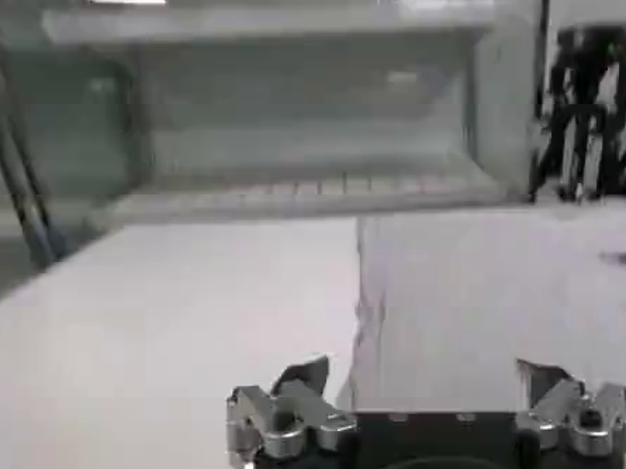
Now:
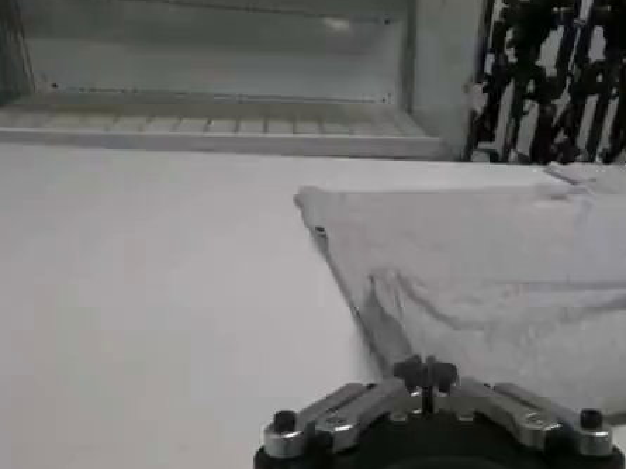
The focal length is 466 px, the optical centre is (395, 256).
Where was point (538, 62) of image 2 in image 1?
[598, 98]
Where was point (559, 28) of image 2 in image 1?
[614, 65]
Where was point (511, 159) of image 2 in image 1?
[578, 193]
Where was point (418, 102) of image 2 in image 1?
[482, 147]
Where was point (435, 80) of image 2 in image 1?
[496, 128]
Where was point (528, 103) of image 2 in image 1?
[591, 138]
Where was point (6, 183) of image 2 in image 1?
[153, 257]
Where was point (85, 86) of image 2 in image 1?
[195, 164]
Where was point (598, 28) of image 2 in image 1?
out of view
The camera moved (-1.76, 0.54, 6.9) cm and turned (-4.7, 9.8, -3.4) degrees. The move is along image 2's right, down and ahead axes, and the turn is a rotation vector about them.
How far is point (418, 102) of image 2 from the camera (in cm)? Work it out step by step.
In image 1: (482, 147)
Lens distortion: small
Without the rotation = (482, 147) rotated by (4.7, -9.8, 3.4) degrees = (410, 111)
Parallax in y = 111 − 102 = 9 px, too small to triangulate
Depth ≈ 115.4 cm
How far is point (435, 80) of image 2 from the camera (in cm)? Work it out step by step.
In image 1: (496, 128)
Lens distortion: small
Without the rotation = (496, 128) rotated by (4.7, -9.8, 3.4) degrees = (425, 93)
Parallax in y = 93 − 80 = 13 px
Pixels from centre = 93 − 256 = -163 px
Depth = (focal length × move down − pixels from centre × move ahead) / parallax = (466 × 0.54 − (-163) × 6.9) / 13 = (251.64 − (-1124.7)) / 13 = 1376.34 / 13 = 105.9 cm
